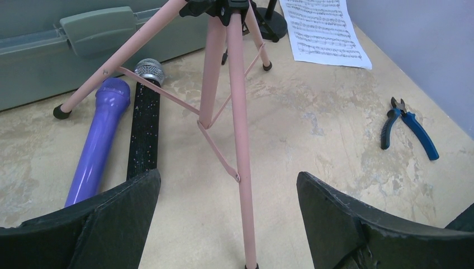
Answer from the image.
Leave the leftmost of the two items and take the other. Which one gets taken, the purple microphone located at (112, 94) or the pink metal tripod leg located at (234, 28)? the pink metal tripod leg
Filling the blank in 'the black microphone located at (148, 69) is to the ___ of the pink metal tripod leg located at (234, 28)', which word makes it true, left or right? left
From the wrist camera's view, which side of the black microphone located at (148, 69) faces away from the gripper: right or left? left
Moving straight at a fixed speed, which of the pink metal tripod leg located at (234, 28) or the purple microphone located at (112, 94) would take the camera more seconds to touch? the purple microphone
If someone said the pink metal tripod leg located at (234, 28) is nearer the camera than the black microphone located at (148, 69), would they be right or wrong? right
